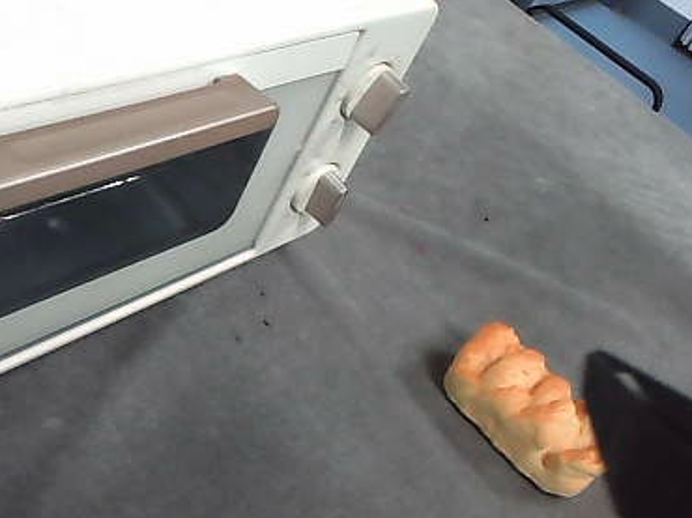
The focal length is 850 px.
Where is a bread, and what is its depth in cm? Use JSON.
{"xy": [522, 406], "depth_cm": 49.2}
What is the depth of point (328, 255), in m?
0.587
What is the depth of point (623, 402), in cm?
10.4
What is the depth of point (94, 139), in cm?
29.3
